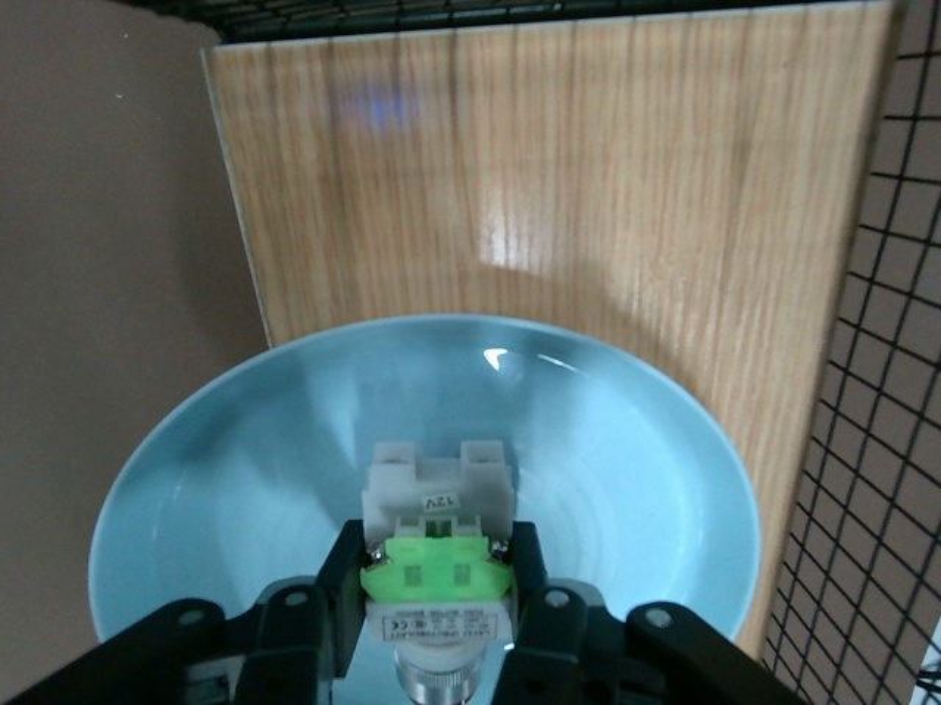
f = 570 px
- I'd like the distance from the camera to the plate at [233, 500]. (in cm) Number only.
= 15.4
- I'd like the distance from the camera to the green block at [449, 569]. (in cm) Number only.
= 13.5
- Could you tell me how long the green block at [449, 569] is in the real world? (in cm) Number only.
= 3.5
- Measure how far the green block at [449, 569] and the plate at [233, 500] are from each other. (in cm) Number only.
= 6.4
